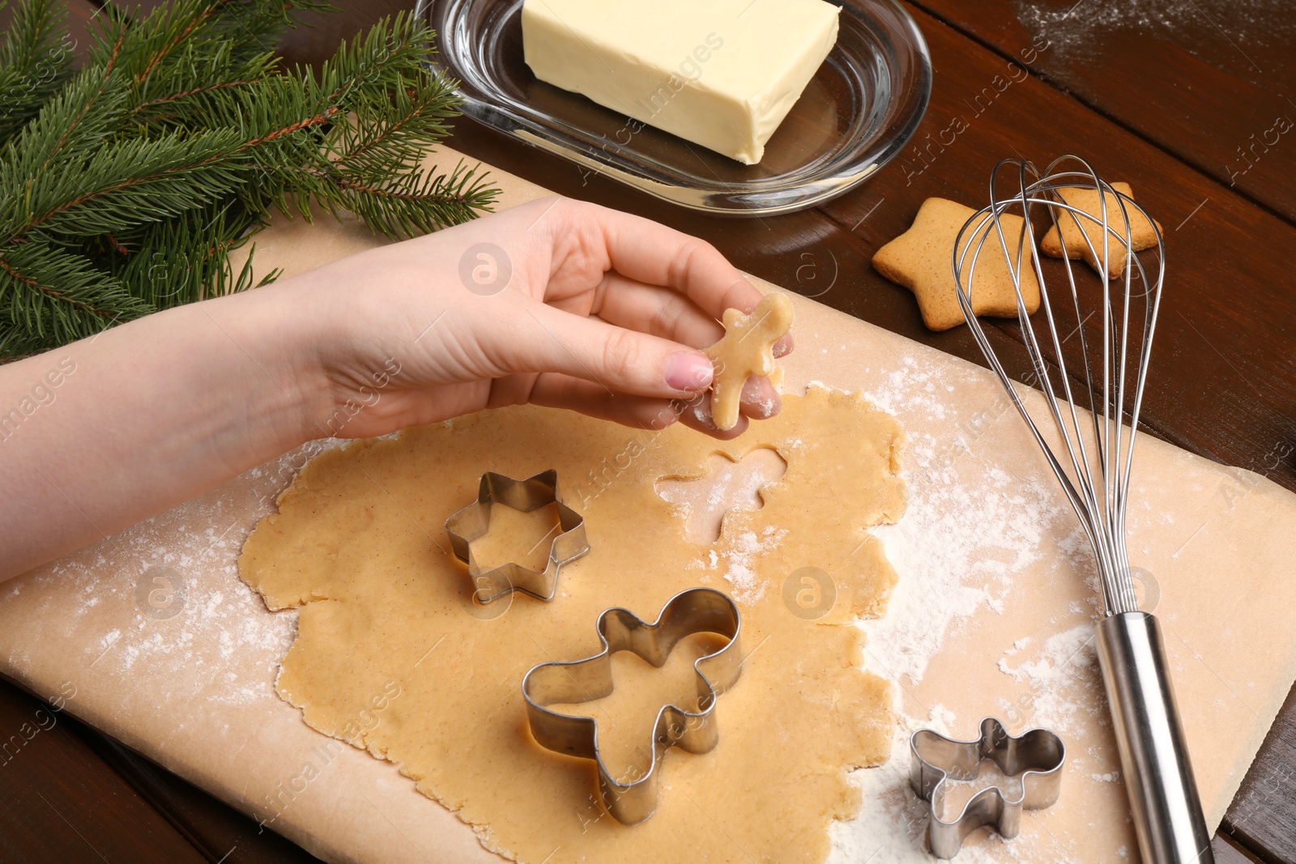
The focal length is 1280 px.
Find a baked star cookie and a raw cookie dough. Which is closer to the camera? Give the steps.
Baked star cookie: pixel (937, 266), depth ≈ 41.6 cm
Raw cookie dough: pixel (745, 352), depth ≈ 34.8 cm
Depths: 34.8 < 41.6
Closer: raw cookie dough
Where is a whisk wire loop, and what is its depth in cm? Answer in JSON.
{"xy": [1043, 342], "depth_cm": 41.5}
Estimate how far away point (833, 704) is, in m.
0.35
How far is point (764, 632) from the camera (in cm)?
36.2
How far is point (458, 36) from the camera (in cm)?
48.0
